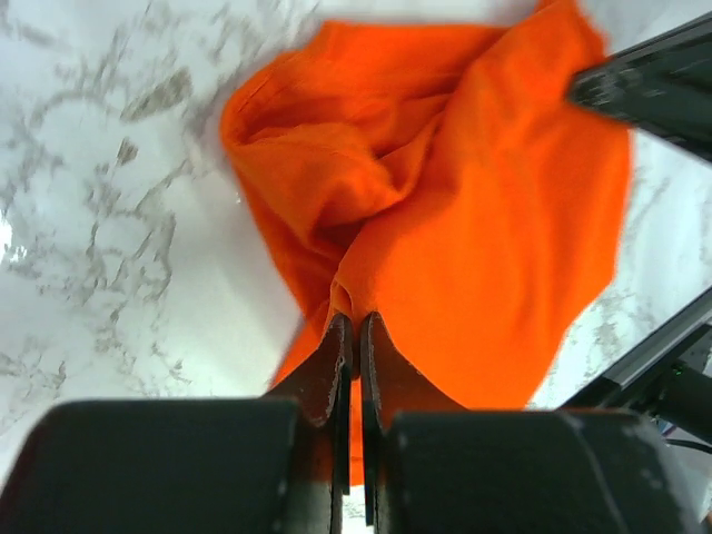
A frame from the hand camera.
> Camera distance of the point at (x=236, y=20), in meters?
approximately 0.149 m
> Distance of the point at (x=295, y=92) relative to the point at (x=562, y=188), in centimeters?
approximately 14.2 cm
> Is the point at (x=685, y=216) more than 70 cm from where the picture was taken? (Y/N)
N
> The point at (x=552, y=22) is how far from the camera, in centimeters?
approximately 20.4 cm
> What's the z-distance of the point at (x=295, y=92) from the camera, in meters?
approximately 0.162 m
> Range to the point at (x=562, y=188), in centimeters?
approximately 22.1 cm
